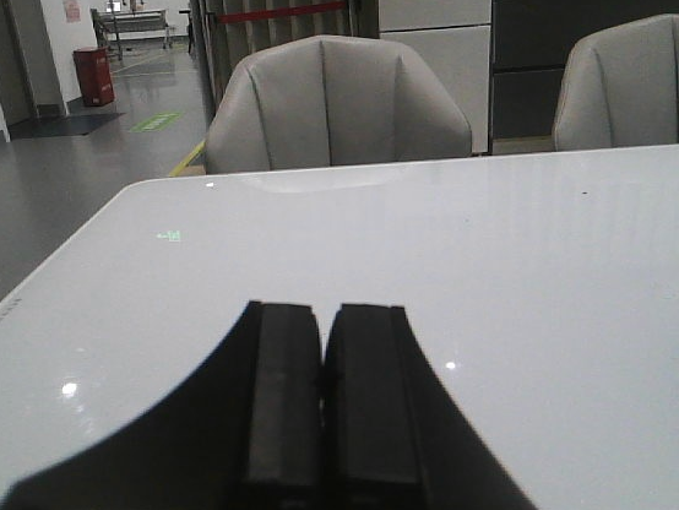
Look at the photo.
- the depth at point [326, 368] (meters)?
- 0.104 m
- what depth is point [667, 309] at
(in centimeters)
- 48.9 cm
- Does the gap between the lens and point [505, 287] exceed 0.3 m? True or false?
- true
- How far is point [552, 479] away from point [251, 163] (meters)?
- 0.862 m
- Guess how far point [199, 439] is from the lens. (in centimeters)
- 7.6 cm
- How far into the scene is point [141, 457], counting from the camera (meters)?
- 0.072 m
